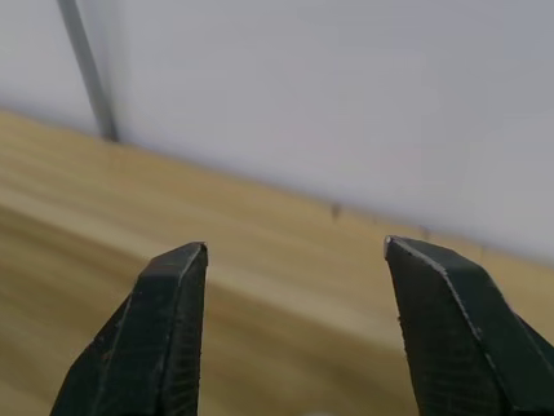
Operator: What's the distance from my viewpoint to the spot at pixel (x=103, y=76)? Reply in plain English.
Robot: The spot at pixel (x=103, y=76) appears at a camera distance of 25.5 cm.
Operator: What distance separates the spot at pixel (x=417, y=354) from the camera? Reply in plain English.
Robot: The camera sees the spot at pixel (x=417, y=354) at a depth of 7.7 cm.
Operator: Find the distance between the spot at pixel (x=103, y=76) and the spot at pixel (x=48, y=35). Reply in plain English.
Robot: A straight line from the spot at pixel (x=103, y=76) to the spot at pixel (x=48, y=35) would be 3.6 cm long.
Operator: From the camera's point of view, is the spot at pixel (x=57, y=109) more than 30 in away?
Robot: Nope
